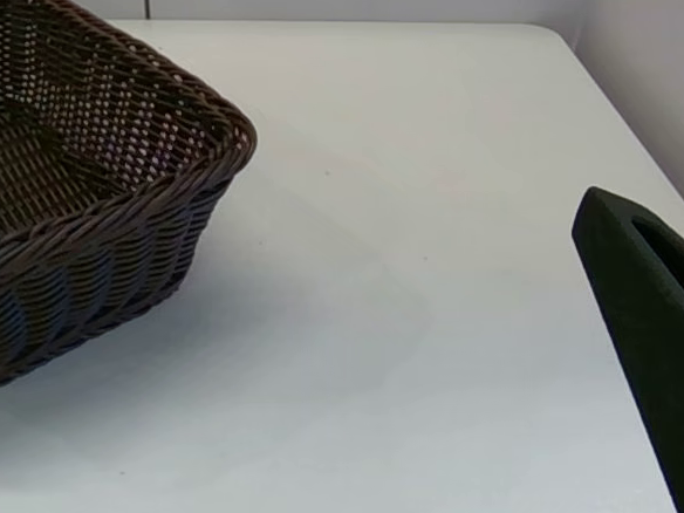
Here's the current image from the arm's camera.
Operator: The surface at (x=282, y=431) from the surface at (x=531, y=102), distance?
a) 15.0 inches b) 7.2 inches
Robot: a
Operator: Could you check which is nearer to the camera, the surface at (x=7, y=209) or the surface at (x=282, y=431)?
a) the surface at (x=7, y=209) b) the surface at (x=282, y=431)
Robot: b
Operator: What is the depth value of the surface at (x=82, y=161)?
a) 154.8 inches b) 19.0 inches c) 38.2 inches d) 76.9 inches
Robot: b
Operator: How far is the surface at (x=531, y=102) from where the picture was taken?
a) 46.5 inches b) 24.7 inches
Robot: b
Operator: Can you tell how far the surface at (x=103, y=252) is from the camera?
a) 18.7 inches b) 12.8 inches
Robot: b
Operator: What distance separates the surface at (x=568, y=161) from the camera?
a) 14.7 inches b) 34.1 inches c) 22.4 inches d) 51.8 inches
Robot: c
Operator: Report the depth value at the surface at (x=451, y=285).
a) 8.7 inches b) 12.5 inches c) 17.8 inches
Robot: c
